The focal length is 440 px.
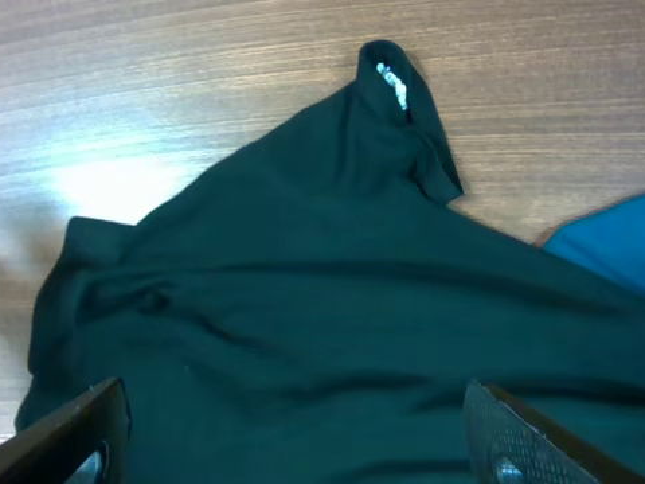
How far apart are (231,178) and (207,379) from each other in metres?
0.179

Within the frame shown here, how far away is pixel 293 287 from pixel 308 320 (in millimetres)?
31

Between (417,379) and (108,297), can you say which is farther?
(108,297)

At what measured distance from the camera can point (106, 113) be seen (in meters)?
0.413

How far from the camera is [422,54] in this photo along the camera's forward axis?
0.372 m

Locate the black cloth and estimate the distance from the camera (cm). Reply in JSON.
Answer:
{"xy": [309, 323], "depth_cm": 36.8}

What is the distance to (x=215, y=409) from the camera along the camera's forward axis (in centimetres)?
37.5

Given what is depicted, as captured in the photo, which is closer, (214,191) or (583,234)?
(583,234)

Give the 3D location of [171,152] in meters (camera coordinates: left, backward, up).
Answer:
(0.141, -0.400, 0.083)

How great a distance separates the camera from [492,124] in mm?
359

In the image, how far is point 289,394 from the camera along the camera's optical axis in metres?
0.368

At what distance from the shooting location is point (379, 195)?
36.6 cm

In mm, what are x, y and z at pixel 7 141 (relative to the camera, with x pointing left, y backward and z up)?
(322, -428, 102)

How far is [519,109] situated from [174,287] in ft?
1.081

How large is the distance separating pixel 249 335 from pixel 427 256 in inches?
6.50

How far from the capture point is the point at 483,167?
1.175 ft

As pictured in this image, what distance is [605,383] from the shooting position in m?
0.325
